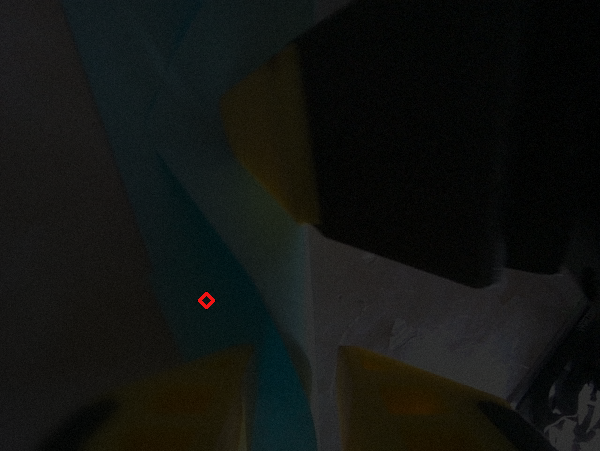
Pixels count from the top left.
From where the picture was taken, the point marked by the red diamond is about 10.3 centimeters away.
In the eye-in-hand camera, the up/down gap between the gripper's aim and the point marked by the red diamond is 0.9 centimeters up.
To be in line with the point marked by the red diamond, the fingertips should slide 2.5 centimeters left.
